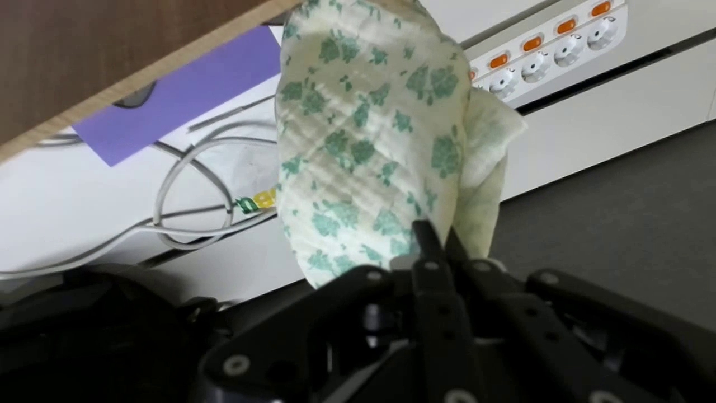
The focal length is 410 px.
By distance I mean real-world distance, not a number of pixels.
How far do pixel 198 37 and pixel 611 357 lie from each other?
0.741 ft

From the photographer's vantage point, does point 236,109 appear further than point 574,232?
No

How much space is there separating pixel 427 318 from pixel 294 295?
686 mm

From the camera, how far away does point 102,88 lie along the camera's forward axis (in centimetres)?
22.4

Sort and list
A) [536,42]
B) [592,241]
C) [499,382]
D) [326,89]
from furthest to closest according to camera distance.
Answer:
[592,241], [536,42], [326,89], [499,382]

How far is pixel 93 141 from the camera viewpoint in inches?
18.95

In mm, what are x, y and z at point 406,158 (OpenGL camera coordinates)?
(19, 19, -170)

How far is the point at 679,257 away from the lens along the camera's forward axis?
0.587 metres

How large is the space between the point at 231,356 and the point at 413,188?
100 mm

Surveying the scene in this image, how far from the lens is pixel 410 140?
170 millimetres

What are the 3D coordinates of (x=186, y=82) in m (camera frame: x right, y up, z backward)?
(-0.199, 0.139, -0.470)

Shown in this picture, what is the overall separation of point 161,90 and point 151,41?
26.8 cm

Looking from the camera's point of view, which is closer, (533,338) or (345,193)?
(533,338)

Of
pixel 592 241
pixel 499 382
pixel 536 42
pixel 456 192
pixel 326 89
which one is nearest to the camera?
pixel 499 382

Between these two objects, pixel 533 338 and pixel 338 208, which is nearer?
pixel 533 338

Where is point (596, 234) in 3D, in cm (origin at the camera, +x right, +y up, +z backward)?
(37.1, -4.9, -64.5)

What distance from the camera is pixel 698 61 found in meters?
0.592

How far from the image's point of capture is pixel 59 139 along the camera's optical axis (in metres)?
0.488

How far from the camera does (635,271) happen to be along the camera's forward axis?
1.962ft

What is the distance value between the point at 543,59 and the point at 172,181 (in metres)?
0.501

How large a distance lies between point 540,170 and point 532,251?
0.437 feet

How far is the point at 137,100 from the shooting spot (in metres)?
0.467

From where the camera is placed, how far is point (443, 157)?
165 mm
